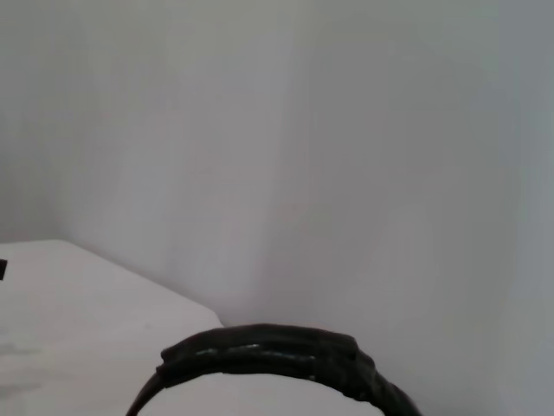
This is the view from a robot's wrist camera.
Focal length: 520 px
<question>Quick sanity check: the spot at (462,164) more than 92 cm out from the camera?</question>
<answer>no</answer>
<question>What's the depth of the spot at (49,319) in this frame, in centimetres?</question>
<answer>Looks like 60.6 cm.</answer>
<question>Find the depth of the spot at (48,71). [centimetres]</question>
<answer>Approximately 93.7 cm.</answer>
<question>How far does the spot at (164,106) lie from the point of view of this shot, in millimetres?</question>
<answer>It's 745 mm away.</answer>
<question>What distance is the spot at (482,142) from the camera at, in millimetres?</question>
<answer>It's 466 mm away.</answer>
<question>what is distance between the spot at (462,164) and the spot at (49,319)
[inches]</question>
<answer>Around 18.8 in, point to point.</answer>
